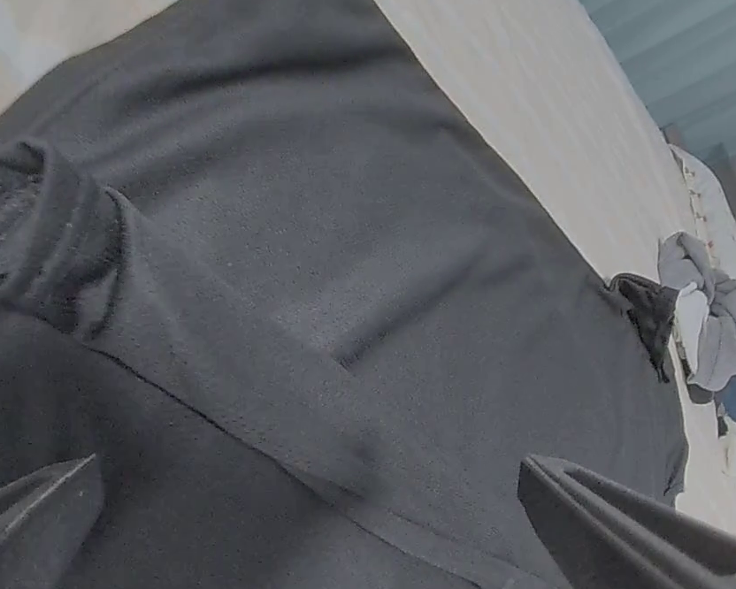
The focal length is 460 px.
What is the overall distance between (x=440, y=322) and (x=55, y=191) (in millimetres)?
158

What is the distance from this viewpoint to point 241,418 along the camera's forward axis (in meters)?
0.129

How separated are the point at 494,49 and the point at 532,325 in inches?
10.35

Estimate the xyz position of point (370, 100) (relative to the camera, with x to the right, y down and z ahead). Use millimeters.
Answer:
(2, -91, 204)

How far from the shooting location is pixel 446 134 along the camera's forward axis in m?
0.245

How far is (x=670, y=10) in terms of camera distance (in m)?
1.214

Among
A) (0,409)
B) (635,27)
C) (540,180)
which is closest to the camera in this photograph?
(0,409)

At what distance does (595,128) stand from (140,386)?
63.6 centimetres

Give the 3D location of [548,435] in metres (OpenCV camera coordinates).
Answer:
(0.103, 0.080, 0.253)

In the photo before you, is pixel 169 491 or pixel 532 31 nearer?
pixel 169 491

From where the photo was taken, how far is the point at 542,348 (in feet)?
0.877

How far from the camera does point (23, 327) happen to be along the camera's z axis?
0.309ft

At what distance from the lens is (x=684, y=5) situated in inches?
46.84

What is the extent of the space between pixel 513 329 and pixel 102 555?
8.41 inches

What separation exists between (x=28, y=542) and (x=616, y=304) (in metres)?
0.430

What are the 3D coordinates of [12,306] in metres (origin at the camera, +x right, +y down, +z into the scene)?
(-0.087, 0.005, 0.093)

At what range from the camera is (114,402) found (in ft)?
0.351

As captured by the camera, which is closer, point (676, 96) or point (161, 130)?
point (161, 130)

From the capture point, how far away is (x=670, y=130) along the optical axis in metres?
1.555

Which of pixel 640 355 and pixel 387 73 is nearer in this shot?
pixel 387 73

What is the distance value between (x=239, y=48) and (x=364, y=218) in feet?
0.275

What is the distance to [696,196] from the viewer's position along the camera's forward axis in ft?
4.011

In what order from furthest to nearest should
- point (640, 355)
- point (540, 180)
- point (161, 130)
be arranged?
point (640, 355)
point (540, 180)
point (161, 130)
